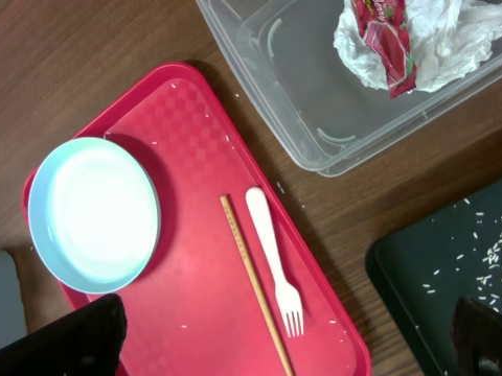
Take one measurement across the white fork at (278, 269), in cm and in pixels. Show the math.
True size ≈ 16.3 cm
Opposite edges: (253, 188), (299, 334)
Apparent size = sqrt((299 - 253)^2 + (334 - 188)^2) = 153 px
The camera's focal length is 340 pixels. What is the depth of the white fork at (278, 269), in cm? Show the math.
Depth = focal length * true size / apparent size = 340 * 16.3 / 153 = 36.2 cm
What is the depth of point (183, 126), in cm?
38.6
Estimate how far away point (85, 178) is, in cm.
41.7
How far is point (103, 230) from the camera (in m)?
0.414
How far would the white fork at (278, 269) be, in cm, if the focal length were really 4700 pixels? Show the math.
Depth = focal length * true size / apparent size = 4700 * 16.3 / 153 = 500.7 cm
